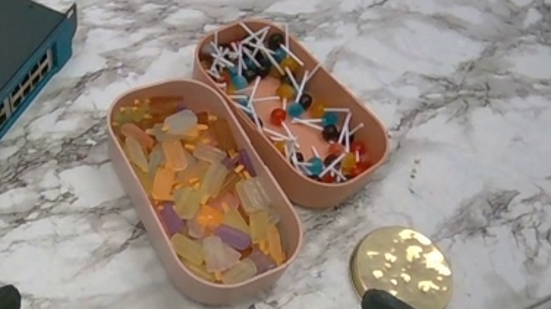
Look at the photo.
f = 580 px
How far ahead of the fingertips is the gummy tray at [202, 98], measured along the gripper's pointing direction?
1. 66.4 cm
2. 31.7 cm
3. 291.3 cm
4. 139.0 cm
2

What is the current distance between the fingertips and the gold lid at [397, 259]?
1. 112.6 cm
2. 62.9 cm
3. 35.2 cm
3

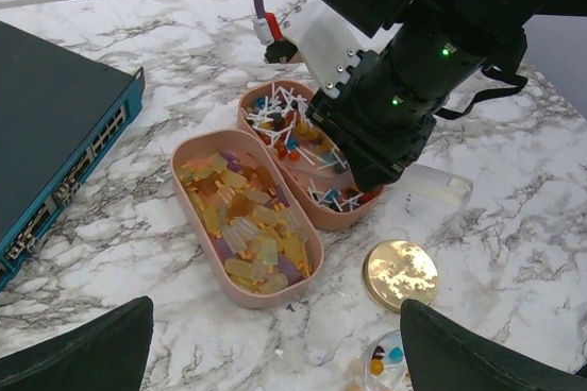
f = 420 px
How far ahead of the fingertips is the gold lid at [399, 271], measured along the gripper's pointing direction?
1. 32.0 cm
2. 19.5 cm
2

